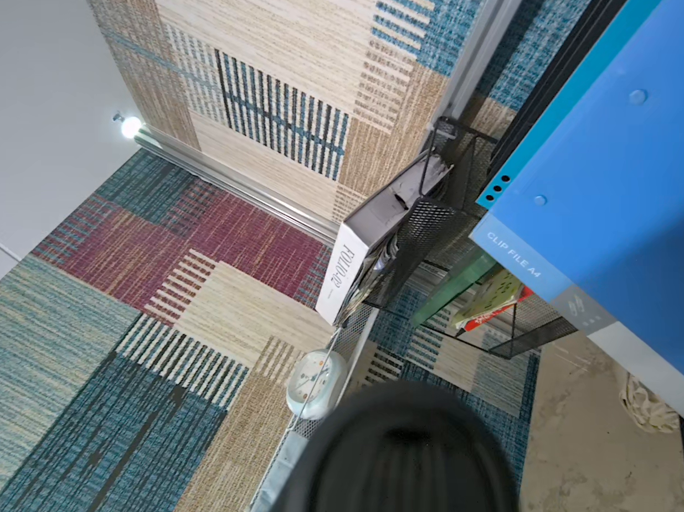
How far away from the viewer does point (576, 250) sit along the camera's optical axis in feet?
0.855

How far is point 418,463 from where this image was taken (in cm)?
7.0

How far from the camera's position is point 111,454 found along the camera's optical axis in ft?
2.051

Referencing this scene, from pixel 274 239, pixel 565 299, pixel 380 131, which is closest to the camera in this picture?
pixel 565 299

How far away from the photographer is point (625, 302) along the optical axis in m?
0.257

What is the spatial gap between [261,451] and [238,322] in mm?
211

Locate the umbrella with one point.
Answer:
(410, 486)

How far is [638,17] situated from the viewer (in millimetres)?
196

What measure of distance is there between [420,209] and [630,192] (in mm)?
214

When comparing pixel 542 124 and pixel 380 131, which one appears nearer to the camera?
pixel 542 124

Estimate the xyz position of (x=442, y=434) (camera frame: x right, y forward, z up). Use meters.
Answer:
(0.020, 0.072, -0.033)

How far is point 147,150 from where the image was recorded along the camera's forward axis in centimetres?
83.9

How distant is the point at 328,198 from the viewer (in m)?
0.741

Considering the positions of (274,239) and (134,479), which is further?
(274,239)

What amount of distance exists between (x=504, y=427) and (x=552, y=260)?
22.04 inches

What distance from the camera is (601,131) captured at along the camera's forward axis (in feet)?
0.675

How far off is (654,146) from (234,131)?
65.3 centimetres

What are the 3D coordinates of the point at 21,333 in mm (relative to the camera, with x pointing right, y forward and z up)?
(-502, 671, -113)
